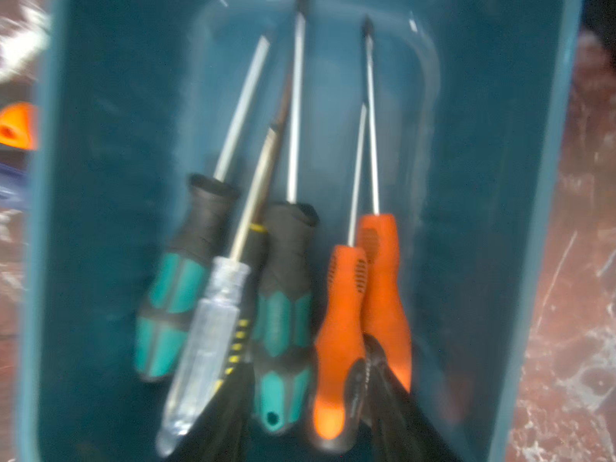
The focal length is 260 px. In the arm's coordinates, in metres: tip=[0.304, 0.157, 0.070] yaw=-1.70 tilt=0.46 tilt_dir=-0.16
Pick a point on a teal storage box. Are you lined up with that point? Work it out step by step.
Teal storage box: pixel (538, 240)
Going straight down, the gripper lands at: (310, 343)
Gap right in the picture ≈ 0.074 m
Gap up in the picture ≈ 0.048 m
Picture right, in the arm's axes = (cos(yaw), sin(yaw)) = (cos(-1.70), sin(-1.70)) = (-0.129, -0.992)
Picture up, in the arm's axes = (-sin(yaw), cos(yaw)) = (0.992, -0.129)
Move = gap right * picture right + gap up * picture up = 0.074 * (-0.129, -0.992) + 0.048 * (0.992, -0.129) = (0.038, -0.080) m
Goal = tip + move = (0.304, 0.157) + (0.038, -0.080) = (0.342, 0.077) m
Length of the move = sqrt(0.038^2 + (-0.080)^2) = 0.089 m
Lined up (within 0.02 m)? 0.089 >= 0.02, so no
